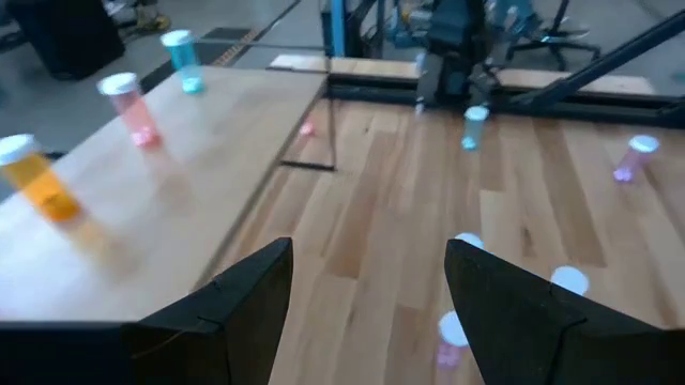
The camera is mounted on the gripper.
> Say whether the arm needs to shift left or right to align with the pink bottle @ (118, 86).
left
> How far do the arm's fingertips sit from the orange bottle @ (25, 165)? Report lengths in mm. A rough figure will do. Write numbers in words.
two hundred fifty-two millimetres
> how far do the fingers have to go forward to get to the pink bottle @ (118, 86)
Report lengths in mm. A rough figure will do. Write numbers in words.
one hundred ninety-eight millimetres
